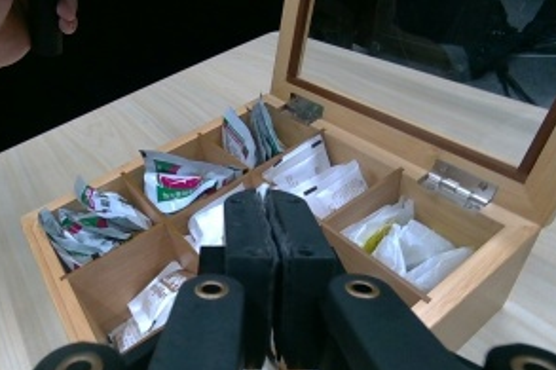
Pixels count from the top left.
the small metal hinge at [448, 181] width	2 cm
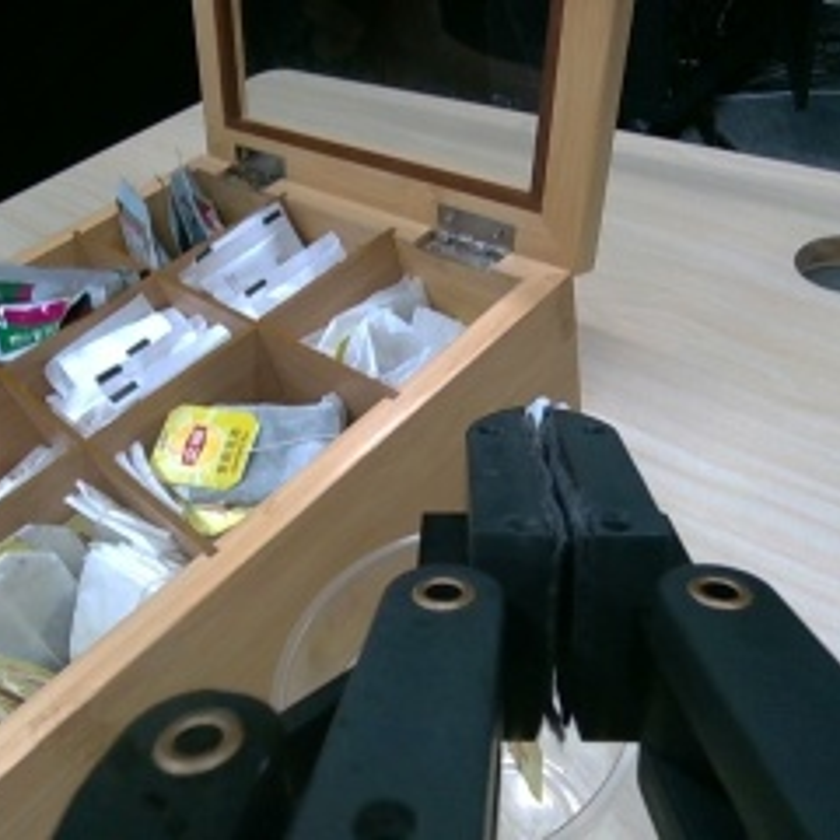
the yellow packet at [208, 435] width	3 cm
